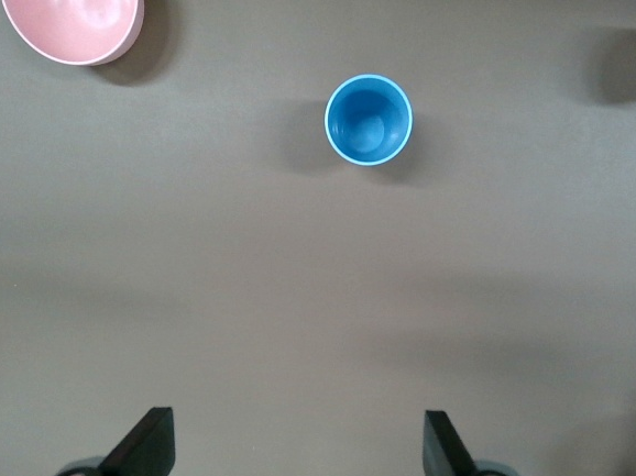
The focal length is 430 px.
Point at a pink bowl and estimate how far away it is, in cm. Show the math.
Location: (72, 32)
Edge pixels: (18, 32), (139, 32)
Apparent span = 139 - 18 = 121 px
Actual span ≈ 11.5 cm
Depth = focal length × actual span / apparent span = 430 × 11.5 / 121 = 40.9 cm
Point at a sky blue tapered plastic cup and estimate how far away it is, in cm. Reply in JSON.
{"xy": [368, 110], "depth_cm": 46.5}
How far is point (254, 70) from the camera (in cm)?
47.2
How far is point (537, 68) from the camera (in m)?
0.464
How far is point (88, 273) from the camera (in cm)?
52.8
